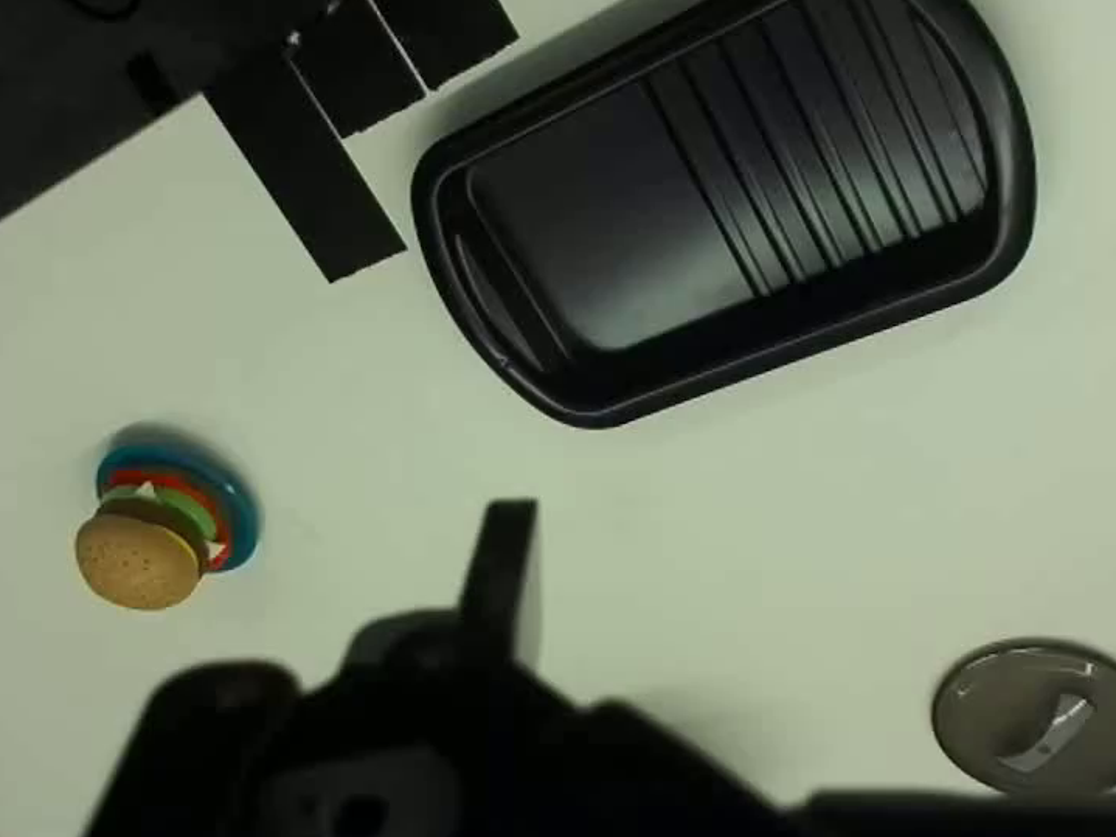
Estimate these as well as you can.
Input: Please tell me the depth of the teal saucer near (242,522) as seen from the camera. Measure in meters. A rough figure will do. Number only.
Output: 0.66
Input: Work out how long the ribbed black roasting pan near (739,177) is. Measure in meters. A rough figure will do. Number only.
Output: 0.26
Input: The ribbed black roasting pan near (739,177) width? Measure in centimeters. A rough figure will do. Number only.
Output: 15
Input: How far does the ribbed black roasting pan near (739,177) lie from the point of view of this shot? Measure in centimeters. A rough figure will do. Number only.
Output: 48
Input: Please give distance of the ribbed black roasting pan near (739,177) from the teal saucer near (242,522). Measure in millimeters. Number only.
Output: 362
